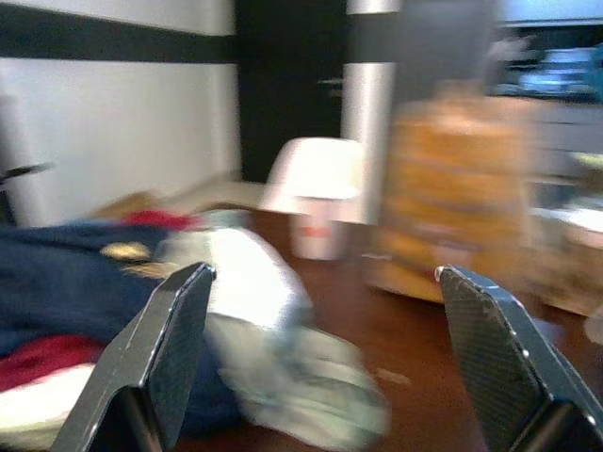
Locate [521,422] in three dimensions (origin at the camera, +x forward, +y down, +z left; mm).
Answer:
(72, 37, -40)

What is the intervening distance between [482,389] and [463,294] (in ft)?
0.07

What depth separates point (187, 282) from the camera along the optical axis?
0.305ft

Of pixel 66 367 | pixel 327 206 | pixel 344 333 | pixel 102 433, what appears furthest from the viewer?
pixel 327 206

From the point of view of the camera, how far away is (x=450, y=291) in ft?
0.34

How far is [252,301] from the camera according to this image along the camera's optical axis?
317mm

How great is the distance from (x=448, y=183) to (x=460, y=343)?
1.278 feet

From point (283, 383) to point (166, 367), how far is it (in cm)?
25.3

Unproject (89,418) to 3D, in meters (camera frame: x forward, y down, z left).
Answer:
(0.063, 0.032, 0.035)

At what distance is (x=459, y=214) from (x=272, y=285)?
251 mm

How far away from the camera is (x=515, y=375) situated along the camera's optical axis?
0.07 m

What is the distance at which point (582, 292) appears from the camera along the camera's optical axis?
0.52 meters

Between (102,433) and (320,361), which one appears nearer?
(102,433)

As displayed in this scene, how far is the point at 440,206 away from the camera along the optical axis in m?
0.47

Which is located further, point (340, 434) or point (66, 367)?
point (340, 434)

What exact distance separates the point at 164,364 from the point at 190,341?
0.051 feet

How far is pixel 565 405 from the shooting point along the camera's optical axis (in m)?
0.07

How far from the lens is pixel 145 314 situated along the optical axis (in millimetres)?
81

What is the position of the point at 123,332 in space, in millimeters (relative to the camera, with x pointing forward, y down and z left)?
(77, 22, 37)

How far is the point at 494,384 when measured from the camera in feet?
0.27

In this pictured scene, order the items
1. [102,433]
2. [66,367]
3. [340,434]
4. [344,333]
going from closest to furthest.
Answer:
[102,433] < [66,367] < [340,434] < [344,333]
